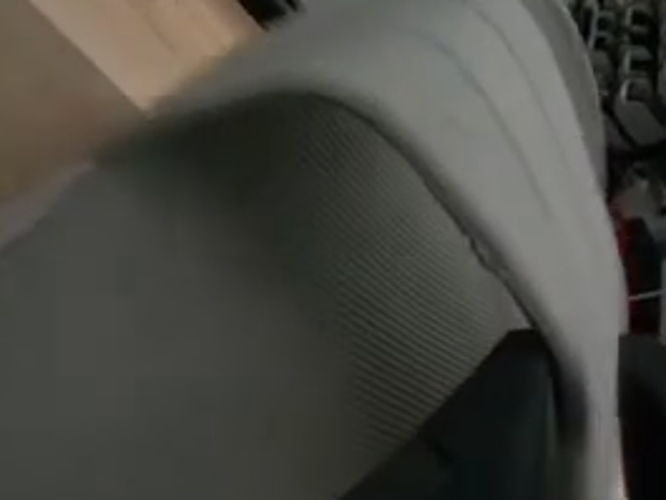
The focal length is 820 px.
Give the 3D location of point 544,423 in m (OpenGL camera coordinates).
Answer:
(0.020, -0.017, -0.077)

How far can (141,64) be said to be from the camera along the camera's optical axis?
0.386 metres

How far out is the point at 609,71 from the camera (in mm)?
3029

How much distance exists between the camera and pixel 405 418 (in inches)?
5.70

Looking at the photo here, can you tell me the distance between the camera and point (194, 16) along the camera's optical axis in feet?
1.382

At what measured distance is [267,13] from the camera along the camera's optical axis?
1.484 ft

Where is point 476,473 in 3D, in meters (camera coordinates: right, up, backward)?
(0.012, -0.018, -0.065)

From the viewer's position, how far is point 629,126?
2.945 m

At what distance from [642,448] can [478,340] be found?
0.176ft

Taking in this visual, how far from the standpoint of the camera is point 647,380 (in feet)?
0.272

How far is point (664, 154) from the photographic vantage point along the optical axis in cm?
297.5

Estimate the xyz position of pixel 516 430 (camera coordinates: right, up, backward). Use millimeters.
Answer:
(17, -17, -73)

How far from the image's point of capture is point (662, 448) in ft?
0.252
